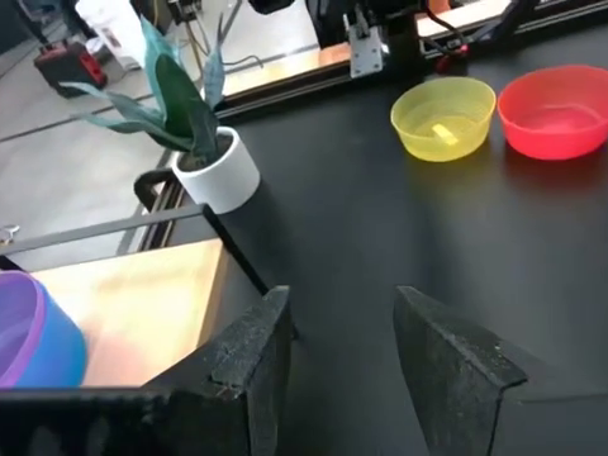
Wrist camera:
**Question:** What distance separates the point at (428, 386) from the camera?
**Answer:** Roughly 8.2 cm.

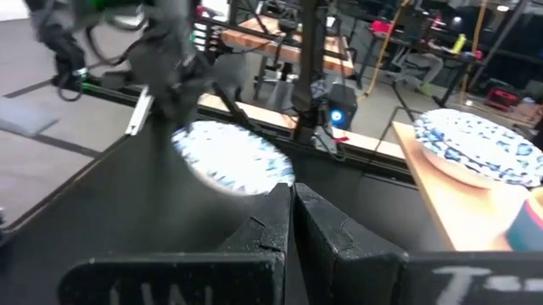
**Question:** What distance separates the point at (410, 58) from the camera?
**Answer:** Roughly 416.2 cm.

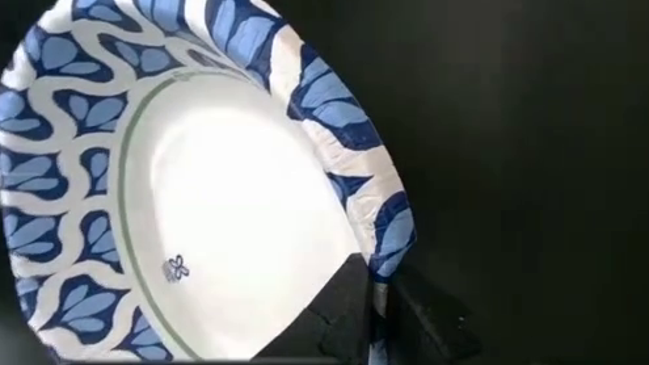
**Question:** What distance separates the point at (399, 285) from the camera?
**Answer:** Roughly 8.5 cm.

